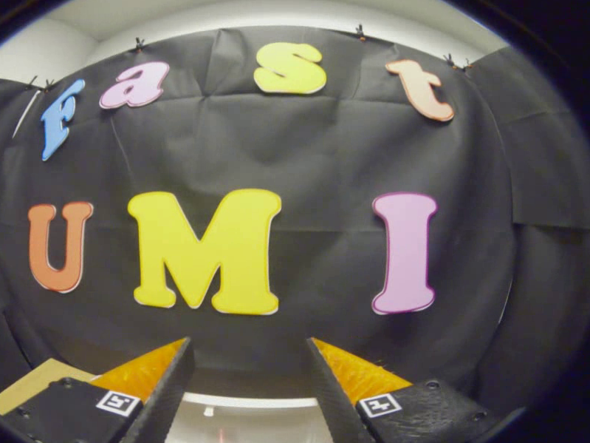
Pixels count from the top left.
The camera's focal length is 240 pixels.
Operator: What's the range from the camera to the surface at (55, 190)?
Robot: about 16.5 inches
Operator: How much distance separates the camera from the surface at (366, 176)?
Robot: about 20.0 inches
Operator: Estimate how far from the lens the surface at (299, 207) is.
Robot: about 19.5 inches
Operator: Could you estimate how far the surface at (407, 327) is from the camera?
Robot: about 19.3 inches
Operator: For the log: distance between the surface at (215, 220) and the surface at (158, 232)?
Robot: about 5.4 inches
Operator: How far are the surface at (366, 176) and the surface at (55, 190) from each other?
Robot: about 33.5 inches
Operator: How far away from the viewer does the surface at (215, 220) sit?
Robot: about 18.8 inches
